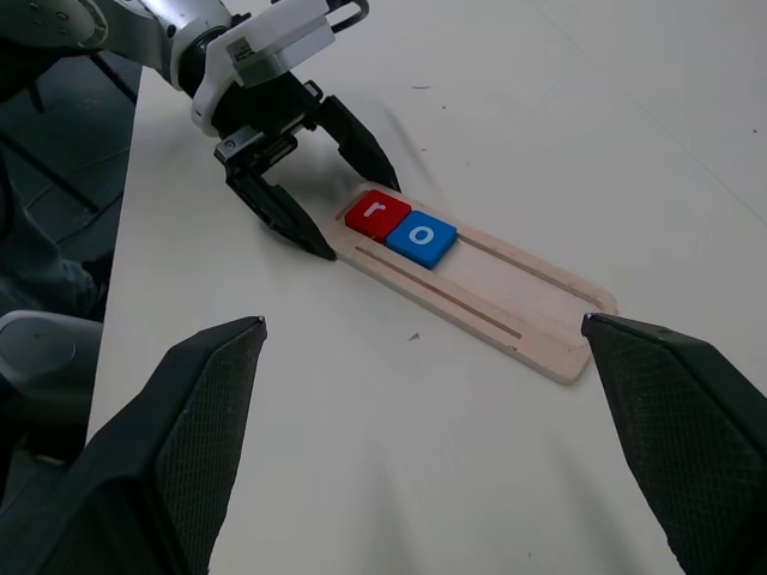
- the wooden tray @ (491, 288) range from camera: 25.2 centimeters
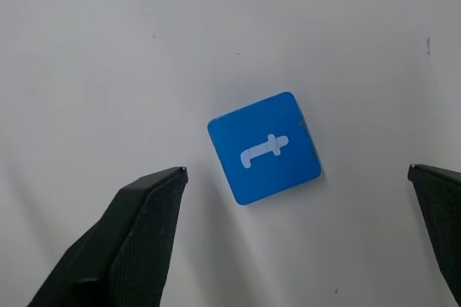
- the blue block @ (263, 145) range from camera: 11.6 centimeters
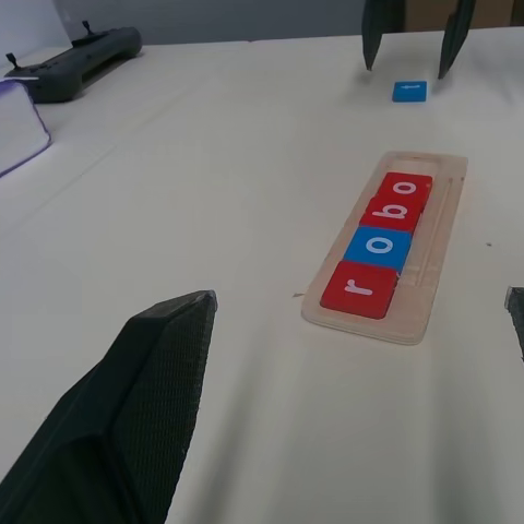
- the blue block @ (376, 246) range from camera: 26.3 centimeters
